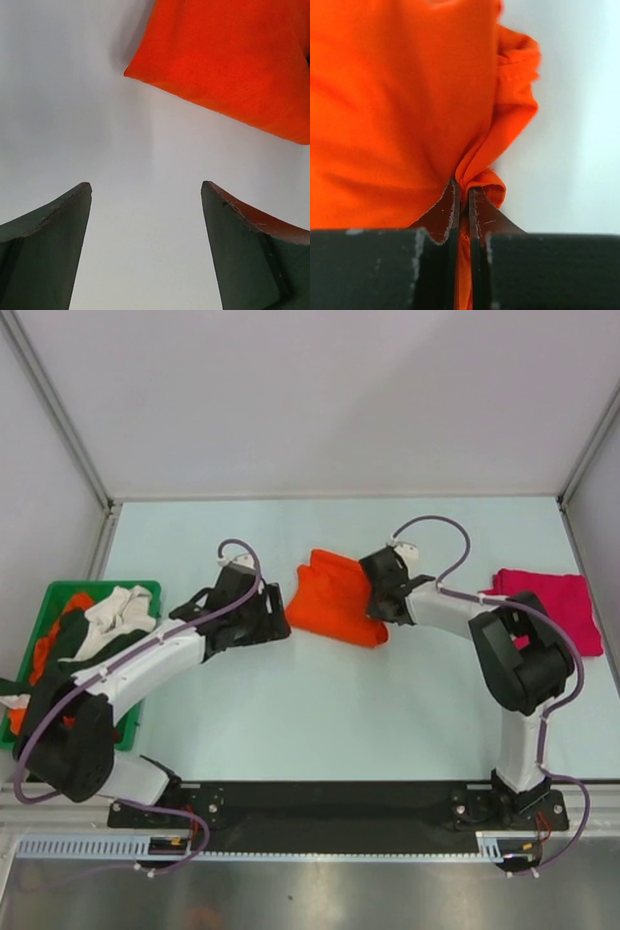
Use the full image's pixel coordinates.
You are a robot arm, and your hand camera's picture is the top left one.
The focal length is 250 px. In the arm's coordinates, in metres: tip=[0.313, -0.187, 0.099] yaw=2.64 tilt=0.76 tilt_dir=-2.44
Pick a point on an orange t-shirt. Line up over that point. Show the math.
Orange t-shirt: at (236, 64)
Going straight down, the gripper lands at: (115, 159)
Gap right in the image ≈ 0.101 m
Gap up in the image ≈ 0.083 m
Image right, in the arm's axes = (cos(yaw), sin(yaw)) = (cos(2.64), sin(2.64)) = (-0.877, 0.481)
Image up, in the arm's axes = (-sin(yaw), cos(yaw)) = (-0.481, -0.877)
Move = gap right × image right + gap up × image up = 0.101 × (-0.877, 0.481) + 0.083 × (-0.481, -0.877) = (-0.129, -0.024) m
New position = tip + move = (0.313, -0.187) + (-0.129, -0.024) = (0.184, -0.211) m
Length of the move = √((-0.129)² + (-0.024)²) = 0.131 m
Lined up before moving (within 0.02 m)? 0.131 ≥ 0.02, so no
